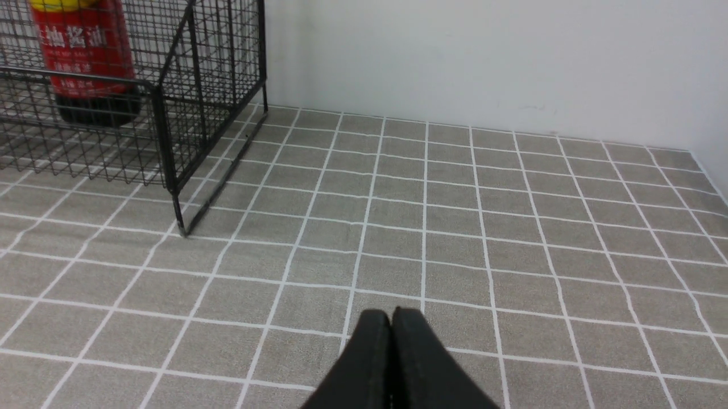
The distance between the lens and the rack at column 165, row 130 is 33.9cm.
Comparing the point at column 614, row 247 and the point at column 690, row 376, the smaller distance from the camera belongs to the point at column 690, row 376.
As the crow flies, the rack at column 165, row 130 to the slim bottle at column 85, row 62 is 12.0cm.
Comparing how far the slim bottle at column 85, row 62 and the point at column 157, row 165 are from the camera, the nearer is the slim bottle at column 85, row 62.
For the point at column 680, row 237 versus the point at column 203, row 271, closer to the camera is the point at column 203, row 271.
A straight line from the point at column 203, row 271 to the point at column 203, row 268 would be 0.3cm long.
